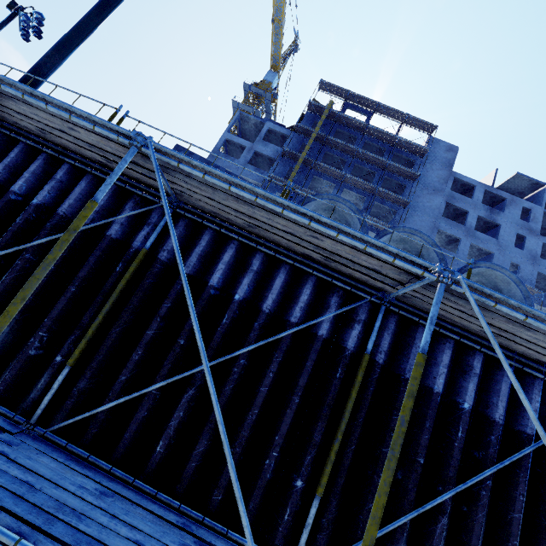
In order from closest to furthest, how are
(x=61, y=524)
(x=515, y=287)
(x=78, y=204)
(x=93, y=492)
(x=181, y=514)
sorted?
(x=61, y=524) < (x=93, y=492) < (x=181, y=514) < (x=78, y=204) < (x=515, y=287)

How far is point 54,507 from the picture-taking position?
2.78 meters

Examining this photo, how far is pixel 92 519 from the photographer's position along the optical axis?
9.36 feet

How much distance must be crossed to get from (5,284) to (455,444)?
7462 millimetres

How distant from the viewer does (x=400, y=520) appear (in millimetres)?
3734

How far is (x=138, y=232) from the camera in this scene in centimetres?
486

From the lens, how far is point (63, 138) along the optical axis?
458 cm

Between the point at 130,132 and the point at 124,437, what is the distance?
4140mm

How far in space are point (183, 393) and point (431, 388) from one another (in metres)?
3.87

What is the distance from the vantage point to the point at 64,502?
9.46ft

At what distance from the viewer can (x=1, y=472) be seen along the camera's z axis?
2.89m

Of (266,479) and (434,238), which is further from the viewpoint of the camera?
(434,238)

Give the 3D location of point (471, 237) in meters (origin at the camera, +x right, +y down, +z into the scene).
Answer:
(23.32, -4.16, 32.09)

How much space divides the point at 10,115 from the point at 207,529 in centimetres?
713

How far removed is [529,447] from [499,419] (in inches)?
19.4

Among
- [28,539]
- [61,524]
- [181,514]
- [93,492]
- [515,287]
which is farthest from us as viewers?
[515,287]

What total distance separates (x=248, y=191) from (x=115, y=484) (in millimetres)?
4131

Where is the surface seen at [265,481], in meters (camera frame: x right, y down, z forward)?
(-0.10, 2.93, 3.84)

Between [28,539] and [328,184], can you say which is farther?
[328,184]

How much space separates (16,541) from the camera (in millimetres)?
2238

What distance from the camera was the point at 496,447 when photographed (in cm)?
412

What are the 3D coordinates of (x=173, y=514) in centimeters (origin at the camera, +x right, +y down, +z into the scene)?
(-126, 307, 346)

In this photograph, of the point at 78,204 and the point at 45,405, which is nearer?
the point at 45,405
